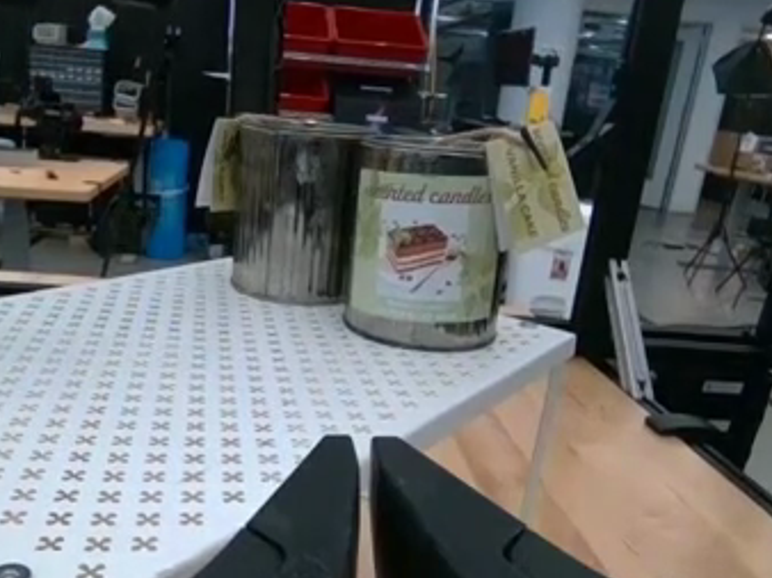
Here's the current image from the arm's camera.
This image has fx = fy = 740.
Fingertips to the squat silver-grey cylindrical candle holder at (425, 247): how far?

around 22.8 cm

